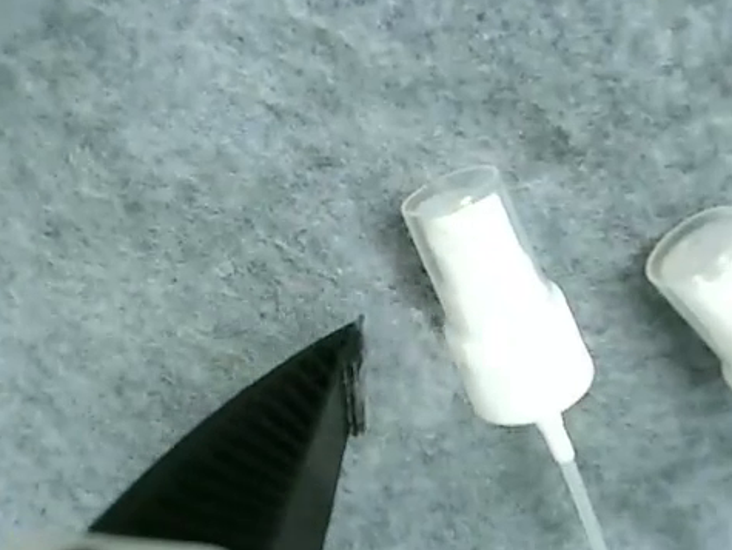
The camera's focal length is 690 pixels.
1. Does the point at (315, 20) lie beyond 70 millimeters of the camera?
Yep
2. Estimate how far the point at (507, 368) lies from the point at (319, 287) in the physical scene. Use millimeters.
Approximately 41 millimeters
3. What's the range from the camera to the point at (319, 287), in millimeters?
Approximately 139 millimeters
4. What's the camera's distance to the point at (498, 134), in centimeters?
Approximately 12.0 centimeters
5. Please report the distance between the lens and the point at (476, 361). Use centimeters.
Approximately 12.4 centimeters
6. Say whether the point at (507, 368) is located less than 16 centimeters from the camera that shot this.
Yep
